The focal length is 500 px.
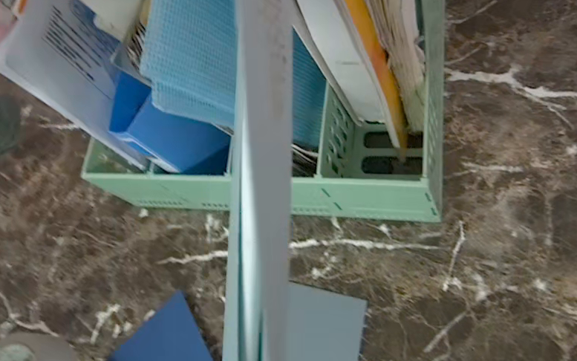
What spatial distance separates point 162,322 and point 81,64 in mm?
249

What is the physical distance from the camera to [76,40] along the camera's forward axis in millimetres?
358

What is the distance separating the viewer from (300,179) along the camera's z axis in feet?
1.300

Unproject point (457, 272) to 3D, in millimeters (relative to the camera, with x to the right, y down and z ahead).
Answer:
(137, 67, 422)

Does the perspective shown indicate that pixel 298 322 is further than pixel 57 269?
No

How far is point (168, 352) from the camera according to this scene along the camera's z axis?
0.488m

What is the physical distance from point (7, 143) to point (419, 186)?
0.276m

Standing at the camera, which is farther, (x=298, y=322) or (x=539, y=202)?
(x=298, y=322)

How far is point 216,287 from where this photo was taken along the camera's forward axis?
496 mm

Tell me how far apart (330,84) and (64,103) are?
0.207 m

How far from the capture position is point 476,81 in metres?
0.461

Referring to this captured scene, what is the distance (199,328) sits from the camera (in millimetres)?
489

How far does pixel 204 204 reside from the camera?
50.7 centimetres

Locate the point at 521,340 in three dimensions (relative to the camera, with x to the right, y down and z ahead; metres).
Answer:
(0.173, 0.108, 0.393)

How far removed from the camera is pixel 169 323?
0.497m

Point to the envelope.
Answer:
[263, 53]

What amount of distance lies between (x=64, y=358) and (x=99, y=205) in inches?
5.97
